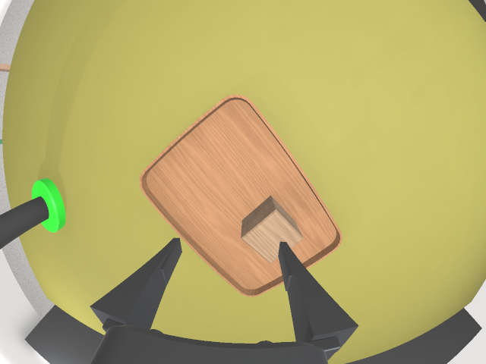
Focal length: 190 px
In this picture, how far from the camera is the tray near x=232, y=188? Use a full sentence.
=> The estimated depth of the tray near x=232, y=188 from the camera is 18.5 centimetres.
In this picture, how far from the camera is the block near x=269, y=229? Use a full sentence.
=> The estimated depth of the block near x=269, y=229 from the camera is 15.3 centimetres.
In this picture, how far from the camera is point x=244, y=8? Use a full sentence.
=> The estimated depth of point x=244, y=8 from the camera is 14.1 centimetres.
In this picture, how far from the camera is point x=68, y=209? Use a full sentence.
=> The estimated depth of point x=68, y=209 from the camera is 20.4 centimetres.
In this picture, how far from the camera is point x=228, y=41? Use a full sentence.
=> The estimated depth of point x=228, y=41 from the camera is 15.2 centimetres.
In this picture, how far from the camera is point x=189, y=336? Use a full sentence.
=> The estimated depth of point x=189, y=336 from the camera is 26.0 centimetres.
